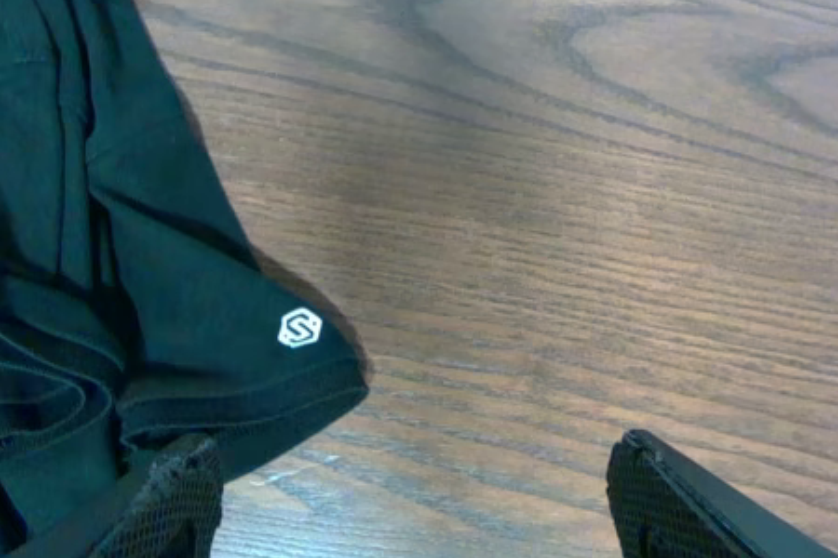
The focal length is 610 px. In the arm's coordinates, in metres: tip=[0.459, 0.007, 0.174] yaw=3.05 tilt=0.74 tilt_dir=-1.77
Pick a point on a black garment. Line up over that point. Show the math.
Black garment: pixel (51, 330)
Going straight down, the gripper lands at: (372, 438)
Offset right in the image ≈ -0.125 m
Offset up in the image ≈ 0.040 m
Image right, in the arm's axes = (cos(yaw), sin(yaw)) = (cos(3.05), sin(3.05)) = (-0.996, 0.091)
Image up, in the arm's axes = (-sin(yaw), cos(yaw)) = (-0.091, -0.996)
Move = offset right * image right + offset up * image up = -0.125 * (-0.996, 0.091) + 0.040 * (-0.091, -0.996) = (0.121, -0.051) m
Goal = tip + move = (0.459, 0.007) + (0.121, -0.051) = (0.580, -0.044) m
Length of the move = sqrt(0.121^2 + (-0.051)^2) = 0.131 m
Already lined up (within 0.02 m)? 0.131 >= 0.02, so no
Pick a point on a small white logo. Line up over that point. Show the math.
Small white logo: pixel (298, 322)
Going straight down, the gripper lands at: (372, 438)
Offset right in the image ≈ -0.034 m
Offset up in the image ≈ 0.048 m
Image right, in the arm's axes = (cos(yaw), sin(yaw)) = (cos(3.05), sin(3.05)) = (-0.996, 0.091)
Image up, in the arm's axes = (-sin(yaw), cos(yaw)) = (-0.091, -0.996)
Move = offset right * image right + offset up * image up = -0.034 * (-0.996, 0.091) + 0.048 * (-0.091, -0.996) = (0.029, -0.051) m
Goal = tip + move = (0.459, 0.007) + (0.029, -0.051) = (0.488, -0.044) m
Length of the move = sqrt(0.029^2 + (-0.051)^2) = 0.059 m
Already lined up (within 0.02 m)? 0.059 >= 0.02, so no
